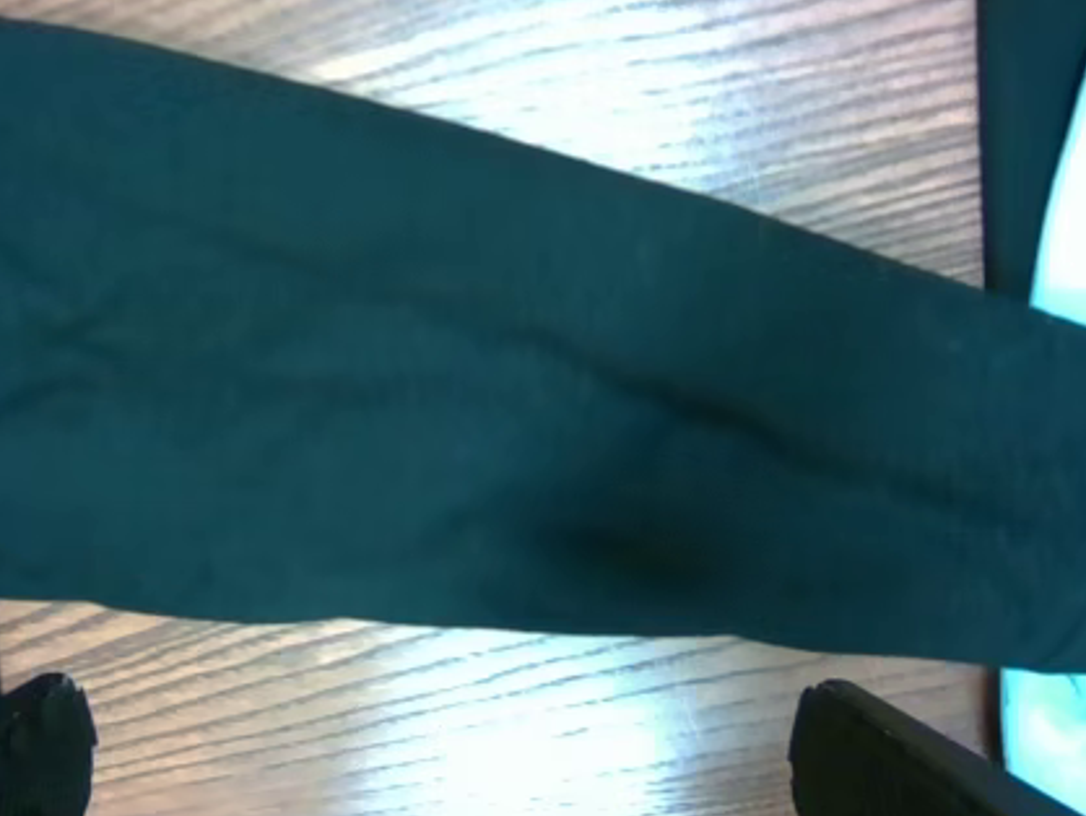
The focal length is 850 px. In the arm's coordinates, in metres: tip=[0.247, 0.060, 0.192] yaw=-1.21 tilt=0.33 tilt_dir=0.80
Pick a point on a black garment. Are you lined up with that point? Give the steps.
Black garment: at (120, 326)
Where the gripper would land: (526, 442)
Error right in the image ≈ -0.152 m
Error up in the image ≈ 0.038 m
Image right, in the arm's axes = (cos(yaw), sin(yaw)) = (cos(-1.21), sin(-1.21)) = (0.353, -0.936)
Image up, in the arm's axes = (-sin(yaw), cos(yaw)) = (0.936, 0.353)
Move = error right × image right + error up × image up = -0.152 × (0.353, -0.936) + 0.038 × (0.936, 0.353) = (-0.018, 0.156) m
New position = tip + move = (0.247, 0.060) + (-0.018, 0.156) = (0.229, 0.216) m
Length of the move = √((-0.018)² + 0.156²) = 0.157 m
Lined up (within 0.02 m)? 0.157 ≥ 0.02, so no
